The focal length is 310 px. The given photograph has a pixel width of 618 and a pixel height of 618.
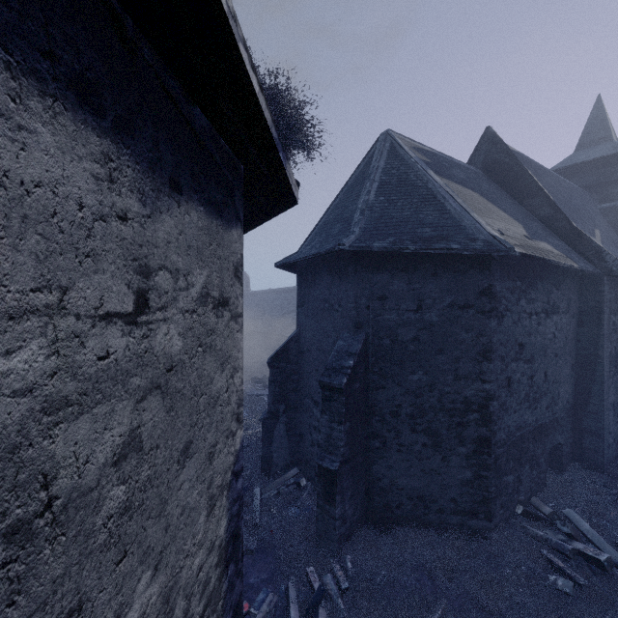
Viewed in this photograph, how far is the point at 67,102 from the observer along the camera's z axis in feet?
4.29

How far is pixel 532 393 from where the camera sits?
8703 millimetres

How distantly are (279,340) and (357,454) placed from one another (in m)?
27.8

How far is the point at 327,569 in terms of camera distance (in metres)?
6.50

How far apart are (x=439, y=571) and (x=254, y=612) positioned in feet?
12.7

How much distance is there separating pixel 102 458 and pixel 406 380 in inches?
284

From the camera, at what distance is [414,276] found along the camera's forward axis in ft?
25.3

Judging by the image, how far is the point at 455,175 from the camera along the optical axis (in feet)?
34.0

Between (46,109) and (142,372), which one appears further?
(142,372)

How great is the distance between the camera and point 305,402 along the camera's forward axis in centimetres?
990

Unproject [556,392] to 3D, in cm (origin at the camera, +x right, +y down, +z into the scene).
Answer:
(783, 264, 977)

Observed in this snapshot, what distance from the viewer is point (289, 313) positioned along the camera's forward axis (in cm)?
3806

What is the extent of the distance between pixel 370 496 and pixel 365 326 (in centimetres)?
433

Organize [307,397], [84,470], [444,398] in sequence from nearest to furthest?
[84,470], [444,398], [307,397]

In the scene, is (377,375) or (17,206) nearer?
(17,206)

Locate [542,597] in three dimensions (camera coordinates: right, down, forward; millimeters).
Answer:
(4348, 5375, 5762)

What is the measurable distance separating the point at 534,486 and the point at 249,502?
8.17m

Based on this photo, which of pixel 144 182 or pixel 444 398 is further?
pixel 444 398

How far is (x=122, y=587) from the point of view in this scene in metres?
1.62

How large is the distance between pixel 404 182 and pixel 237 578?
9200 mm

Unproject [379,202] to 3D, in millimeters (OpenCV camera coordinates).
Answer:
(1928, -2938, 8508)

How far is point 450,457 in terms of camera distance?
760 centimetres

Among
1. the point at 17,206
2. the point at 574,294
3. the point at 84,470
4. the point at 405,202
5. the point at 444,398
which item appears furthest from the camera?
the point at 574,294
